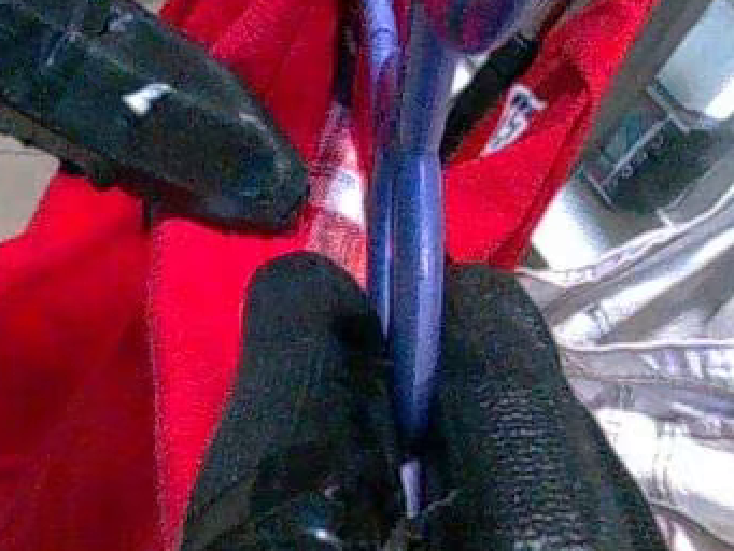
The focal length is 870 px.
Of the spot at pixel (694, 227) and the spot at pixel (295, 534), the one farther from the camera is the spot at pixel (694, 227).
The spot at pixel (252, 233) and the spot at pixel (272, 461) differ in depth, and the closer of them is the spot at pixel (272, 461).
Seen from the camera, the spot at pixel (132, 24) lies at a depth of 0.138 m.
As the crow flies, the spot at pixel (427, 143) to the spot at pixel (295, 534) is 0.034 m.
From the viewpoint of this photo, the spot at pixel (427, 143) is 0.075 m away.
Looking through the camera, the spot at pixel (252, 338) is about 0.075 m away.
